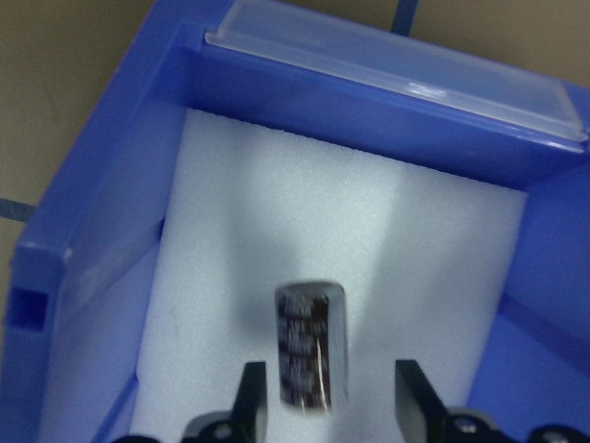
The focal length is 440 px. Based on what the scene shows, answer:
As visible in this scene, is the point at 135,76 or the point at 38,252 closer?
the point at 38,252

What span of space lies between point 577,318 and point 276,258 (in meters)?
0.136

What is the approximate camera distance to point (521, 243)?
22.4 cm

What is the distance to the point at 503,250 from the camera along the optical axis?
22.8cm

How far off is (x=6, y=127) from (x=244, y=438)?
0.662ft

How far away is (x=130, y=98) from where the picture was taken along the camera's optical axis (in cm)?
14.5

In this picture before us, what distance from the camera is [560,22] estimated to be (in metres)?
0.229

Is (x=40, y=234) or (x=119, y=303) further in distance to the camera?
(x=119, y=303)

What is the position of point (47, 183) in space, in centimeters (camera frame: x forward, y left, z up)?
(22.9, 12.7, 2.0)

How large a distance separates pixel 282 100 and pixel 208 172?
53 millimetres

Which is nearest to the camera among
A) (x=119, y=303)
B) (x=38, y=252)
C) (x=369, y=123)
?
(x=38, y=252)

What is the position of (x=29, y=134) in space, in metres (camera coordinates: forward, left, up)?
(0.225, 0.134, 0.044)

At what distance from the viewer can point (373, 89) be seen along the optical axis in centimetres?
17.0

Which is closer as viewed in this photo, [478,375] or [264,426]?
[264,426]

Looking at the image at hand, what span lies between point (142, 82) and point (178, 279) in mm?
105

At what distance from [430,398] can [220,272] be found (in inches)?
4.92

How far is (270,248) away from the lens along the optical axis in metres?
0.221

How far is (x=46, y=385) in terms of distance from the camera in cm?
11.7

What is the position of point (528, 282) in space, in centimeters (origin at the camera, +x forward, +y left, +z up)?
(21.7, -11.5, -3.0)

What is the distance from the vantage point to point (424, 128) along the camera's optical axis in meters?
0.187

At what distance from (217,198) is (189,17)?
3.23 inches

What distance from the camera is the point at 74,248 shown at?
0.114 metres

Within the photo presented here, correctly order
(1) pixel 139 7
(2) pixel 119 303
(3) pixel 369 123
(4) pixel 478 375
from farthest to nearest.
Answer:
(4) pixel 478 375 > (1) pixel 139 7 > (3) pixel 369 123 > (2) pixel 119 303
